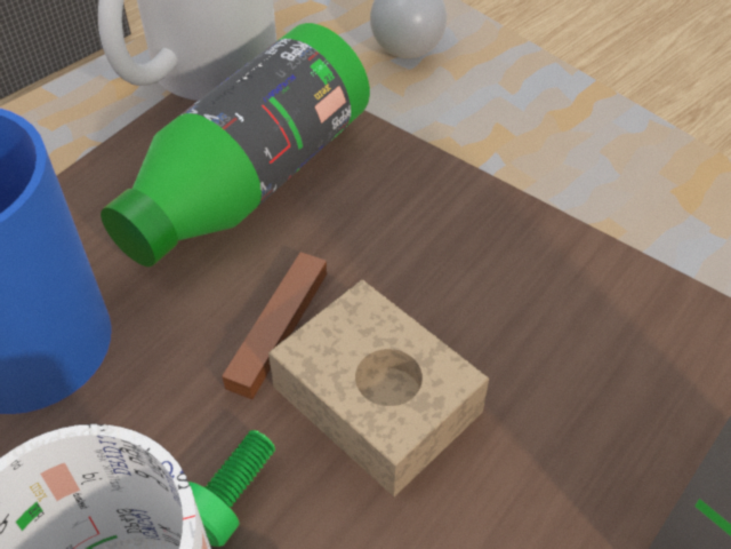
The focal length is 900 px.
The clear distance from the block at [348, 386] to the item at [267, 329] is 5 millimeters.
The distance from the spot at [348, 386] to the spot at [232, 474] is 50 millimeters.
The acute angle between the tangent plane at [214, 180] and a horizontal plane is 54°.
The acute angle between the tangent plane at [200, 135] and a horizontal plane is 8°.
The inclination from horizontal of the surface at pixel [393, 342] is 1°.
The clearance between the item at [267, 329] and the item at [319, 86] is 28 millimeters.
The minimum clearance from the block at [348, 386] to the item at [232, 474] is 20 millimeters.
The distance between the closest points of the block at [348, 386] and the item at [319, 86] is 62 millimeters.
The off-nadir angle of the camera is 39°.
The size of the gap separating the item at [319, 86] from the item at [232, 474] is 84 millimeters.
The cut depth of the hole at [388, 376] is 13 millimeters.
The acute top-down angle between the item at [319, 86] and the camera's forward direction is 37°.
